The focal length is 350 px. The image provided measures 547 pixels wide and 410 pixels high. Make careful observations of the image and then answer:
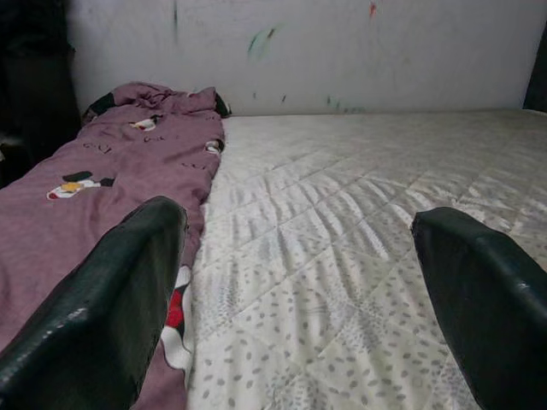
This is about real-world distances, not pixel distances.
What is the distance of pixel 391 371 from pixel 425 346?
0.049 metres

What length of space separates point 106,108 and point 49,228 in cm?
85.5

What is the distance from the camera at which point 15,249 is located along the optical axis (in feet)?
1.535

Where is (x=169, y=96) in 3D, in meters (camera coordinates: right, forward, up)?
(-0.389, 1.285, 0.385)

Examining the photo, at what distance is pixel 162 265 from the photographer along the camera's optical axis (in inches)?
3.18

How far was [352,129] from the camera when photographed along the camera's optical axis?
1179 mm

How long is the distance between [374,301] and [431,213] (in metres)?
0.324

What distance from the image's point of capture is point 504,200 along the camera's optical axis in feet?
2.118

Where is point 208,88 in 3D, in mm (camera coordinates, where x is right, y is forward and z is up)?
(-242, 1276, 413)

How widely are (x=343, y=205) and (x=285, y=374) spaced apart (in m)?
0.369

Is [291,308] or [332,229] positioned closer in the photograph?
[291,308]

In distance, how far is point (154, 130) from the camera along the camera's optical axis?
1.026 meters

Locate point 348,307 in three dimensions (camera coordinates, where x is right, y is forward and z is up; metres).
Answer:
(0.082, 0.387, -0.119)

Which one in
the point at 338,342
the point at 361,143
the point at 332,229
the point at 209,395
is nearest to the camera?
the point at 209,395

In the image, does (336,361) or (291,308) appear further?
(291,308)

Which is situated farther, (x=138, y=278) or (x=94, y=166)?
(x=94, y=166)

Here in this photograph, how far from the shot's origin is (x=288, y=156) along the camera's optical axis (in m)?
0.897

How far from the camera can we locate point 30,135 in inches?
41.38

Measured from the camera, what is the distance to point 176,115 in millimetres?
1177

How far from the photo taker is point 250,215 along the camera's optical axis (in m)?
0.594

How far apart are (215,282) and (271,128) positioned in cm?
84.8

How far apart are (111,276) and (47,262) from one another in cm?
46.0

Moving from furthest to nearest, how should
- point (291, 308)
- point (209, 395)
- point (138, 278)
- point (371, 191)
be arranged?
point (371, 191) → point (291, 308) → point (209, 395) → point (138, 278)
